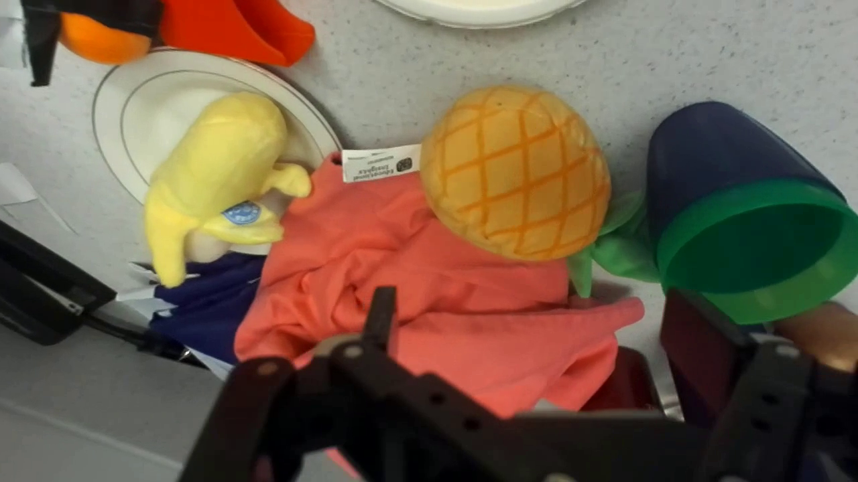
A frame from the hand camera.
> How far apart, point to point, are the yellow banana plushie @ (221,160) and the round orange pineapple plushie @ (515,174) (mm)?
147 mm
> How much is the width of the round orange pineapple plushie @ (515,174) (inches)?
3.7 in
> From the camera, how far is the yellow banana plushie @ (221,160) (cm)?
24.9 cm
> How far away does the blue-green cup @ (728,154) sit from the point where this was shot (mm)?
217 mm
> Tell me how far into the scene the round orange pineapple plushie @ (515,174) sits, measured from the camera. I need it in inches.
8.8 in
